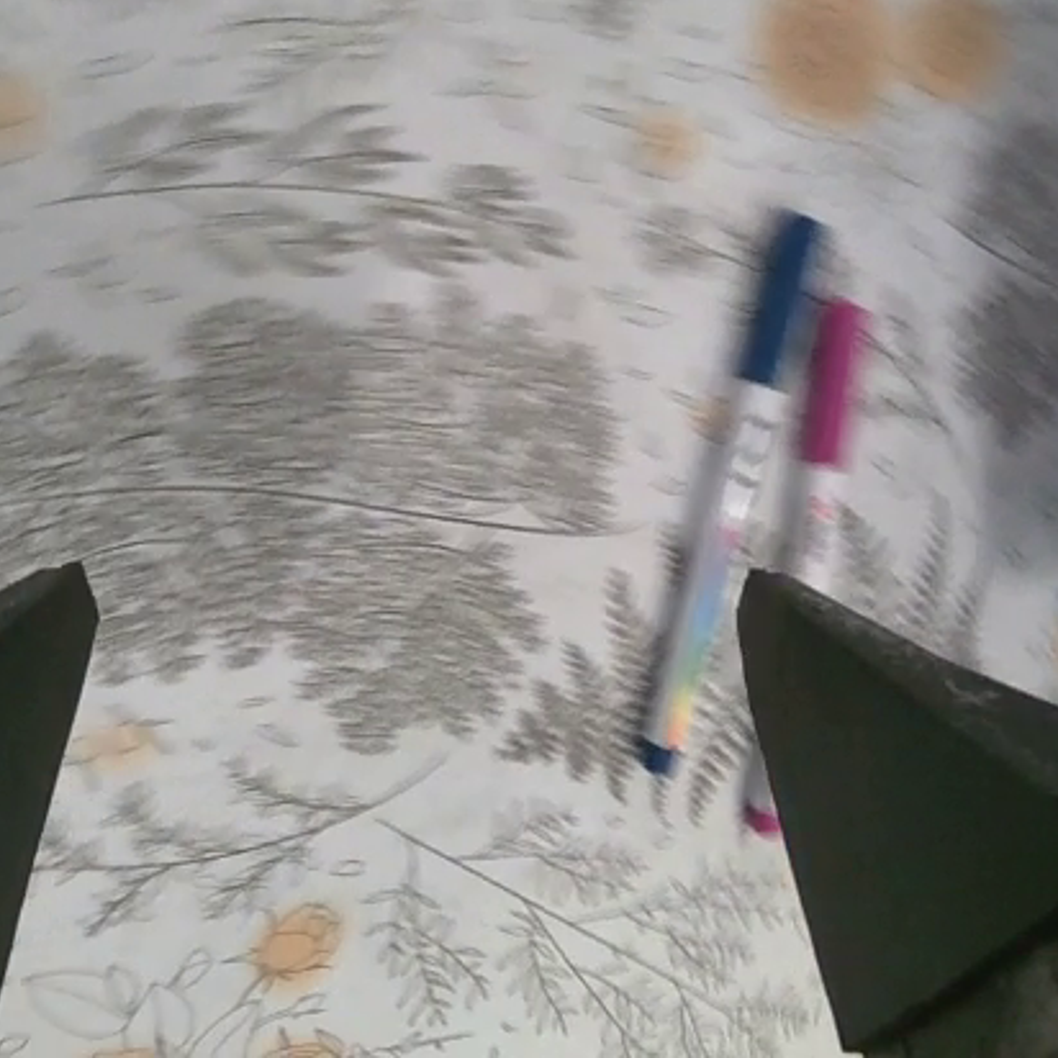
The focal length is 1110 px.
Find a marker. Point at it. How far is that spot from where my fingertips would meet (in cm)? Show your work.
Where the fingertips would meet: pixel (410, 593), depth ≈ 14.9 cm
Marker: pixel (735, 466), depth ≈ 27.2 cm
Ahead = object depth - fingertip depth = 27.2 - 14.9 = 12.3 cm
Right of the fingertips ≈ 7.8 cm
Down from the fingertips ≈ -1.6 cm
Distance = √(ahead² + right² + down²) = √(12.3² + 7.8² + (-1.6)²) = 14.7 cm
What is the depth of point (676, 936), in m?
0.297
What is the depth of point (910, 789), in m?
0.096
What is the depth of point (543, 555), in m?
0.264
